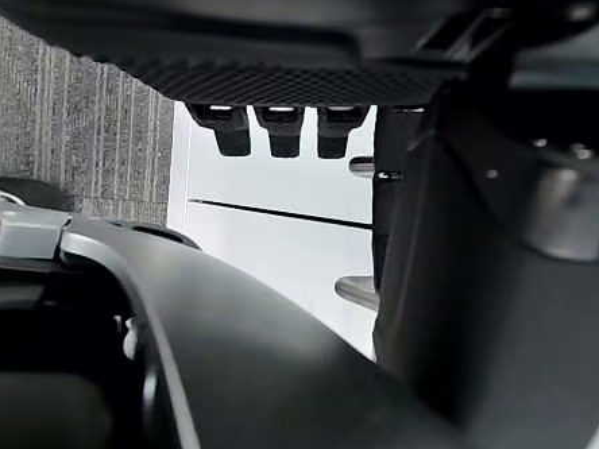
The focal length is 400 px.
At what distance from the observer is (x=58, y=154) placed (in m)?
0.558

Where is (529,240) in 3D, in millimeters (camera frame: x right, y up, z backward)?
(25, -2, -42)

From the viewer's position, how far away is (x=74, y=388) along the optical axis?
0.063 m

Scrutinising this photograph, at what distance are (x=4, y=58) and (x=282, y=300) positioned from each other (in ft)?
2.030

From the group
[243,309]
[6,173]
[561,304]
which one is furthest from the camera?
[6,173]

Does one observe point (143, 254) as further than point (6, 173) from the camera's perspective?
No

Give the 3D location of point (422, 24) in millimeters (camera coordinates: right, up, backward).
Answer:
(16, 26, -51)

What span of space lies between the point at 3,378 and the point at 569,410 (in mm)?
81

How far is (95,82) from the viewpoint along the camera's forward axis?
0.572 meters

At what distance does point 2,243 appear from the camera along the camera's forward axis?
0.281 feet

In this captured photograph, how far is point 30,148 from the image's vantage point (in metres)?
0.541

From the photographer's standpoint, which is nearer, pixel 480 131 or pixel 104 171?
pixel 480 131

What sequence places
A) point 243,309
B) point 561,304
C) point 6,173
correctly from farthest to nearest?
1. point 6,173
2. point 243,309
3. point 561,304

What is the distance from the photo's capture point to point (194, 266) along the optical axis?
7.9cm

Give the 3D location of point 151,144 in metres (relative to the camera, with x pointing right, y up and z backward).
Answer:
(-0.225, 0.122, -0.619)

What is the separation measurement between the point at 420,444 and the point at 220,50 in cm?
5.9

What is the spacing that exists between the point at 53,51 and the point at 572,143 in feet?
2.147

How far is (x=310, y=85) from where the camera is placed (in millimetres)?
81

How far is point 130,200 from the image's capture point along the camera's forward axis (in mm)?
611

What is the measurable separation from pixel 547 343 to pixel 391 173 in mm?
89

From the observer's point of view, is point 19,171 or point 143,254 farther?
point 19,171

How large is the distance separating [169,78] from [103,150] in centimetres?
57.3

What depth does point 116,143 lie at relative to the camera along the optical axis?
1.950ft
